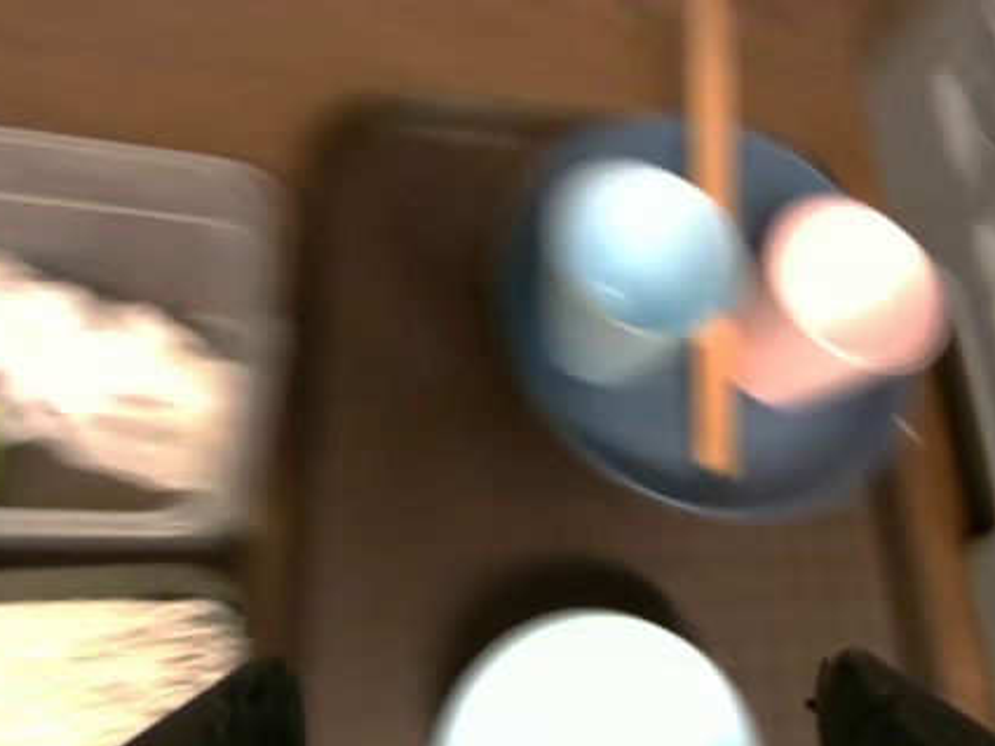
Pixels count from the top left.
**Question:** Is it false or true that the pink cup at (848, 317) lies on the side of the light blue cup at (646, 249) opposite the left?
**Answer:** True.

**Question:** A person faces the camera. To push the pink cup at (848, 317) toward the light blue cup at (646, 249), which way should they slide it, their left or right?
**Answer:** Right.

